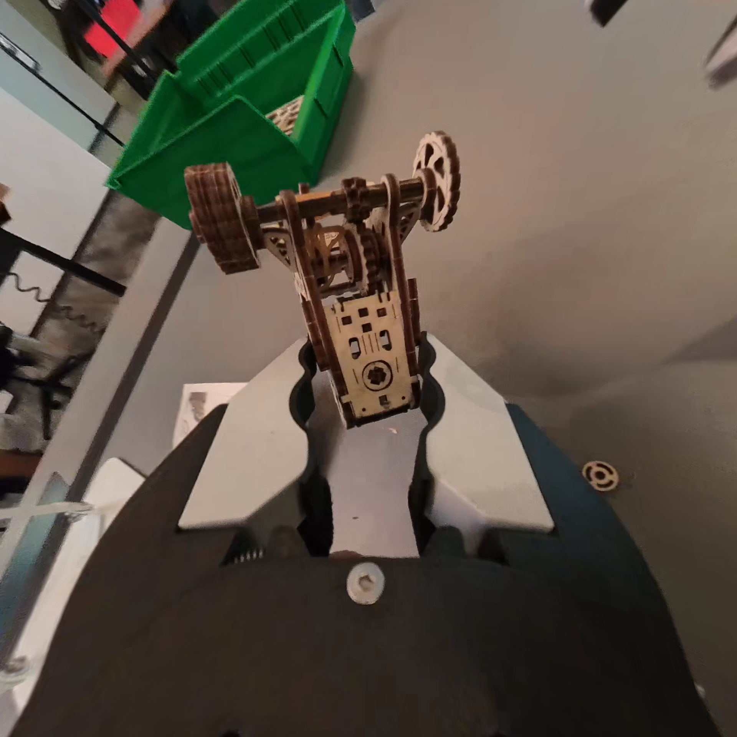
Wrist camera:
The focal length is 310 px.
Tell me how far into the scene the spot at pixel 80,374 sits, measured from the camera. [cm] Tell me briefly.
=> Roughly 233.1 cm from the viewpoint.
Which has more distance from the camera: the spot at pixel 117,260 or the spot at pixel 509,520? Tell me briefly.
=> The spot at pixel 117,260 is the farther one.
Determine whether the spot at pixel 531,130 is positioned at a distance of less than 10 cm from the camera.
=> Nope
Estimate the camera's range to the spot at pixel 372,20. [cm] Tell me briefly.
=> Its depth is about 40.3 cm.
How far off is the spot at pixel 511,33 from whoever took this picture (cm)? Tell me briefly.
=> Around 26.6 cm.
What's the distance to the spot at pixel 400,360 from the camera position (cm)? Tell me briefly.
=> About 13.0 cm from the camera.
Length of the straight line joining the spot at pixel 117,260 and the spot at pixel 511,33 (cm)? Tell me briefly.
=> Approximately 359.4 cm.
